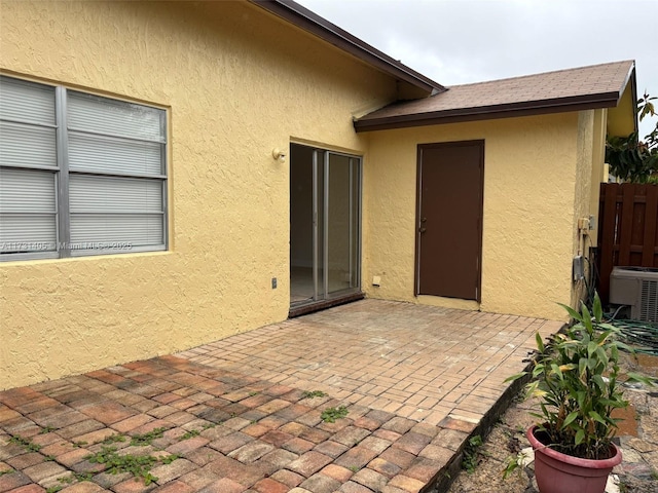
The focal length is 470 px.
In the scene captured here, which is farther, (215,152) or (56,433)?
(215,152)

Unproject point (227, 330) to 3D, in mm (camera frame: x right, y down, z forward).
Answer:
(-1136, 940, 5266)

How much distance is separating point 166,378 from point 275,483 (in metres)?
1.86

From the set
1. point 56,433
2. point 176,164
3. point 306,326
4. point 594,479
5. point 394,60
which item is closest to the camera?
point 594,479

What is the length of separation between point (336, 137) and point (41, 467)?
5394 millimetres

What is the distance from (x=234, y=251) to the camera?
532 cm

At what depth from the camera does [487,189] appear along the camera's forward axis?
6.66 meters

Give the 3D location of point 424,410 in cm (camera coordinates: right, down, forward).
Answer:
(68, 117, 336)

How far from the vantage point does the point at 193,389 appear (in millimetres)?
3678

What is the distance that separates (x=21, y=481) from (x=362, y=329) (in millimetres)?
3842

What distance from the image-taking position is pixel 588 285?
299 inches

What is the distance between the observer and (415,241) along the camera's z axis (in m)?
7.32

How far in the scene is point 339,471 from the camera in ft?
8.30

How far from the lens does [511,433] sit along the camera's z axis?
342 centimetres

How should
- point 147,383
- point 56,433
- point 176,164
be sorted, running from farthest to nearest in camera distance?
point 176,164, point 147,383, point 56,433

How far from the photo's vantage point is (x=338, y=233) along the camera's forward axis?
23.5 ft

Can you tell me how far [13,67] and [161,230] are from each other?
179 centimetres

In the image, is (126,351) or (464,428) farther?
(126,351)

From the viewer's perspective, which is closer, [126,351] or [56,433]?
[56,433]

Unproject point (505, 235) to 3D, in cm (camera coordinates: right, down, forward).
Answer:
(246, -15, 656)

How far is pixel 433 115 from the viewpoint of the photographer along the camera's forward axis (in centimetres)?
662

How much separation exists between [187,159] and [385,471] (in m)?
3.48

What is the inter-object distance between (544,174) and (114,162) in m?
5.19
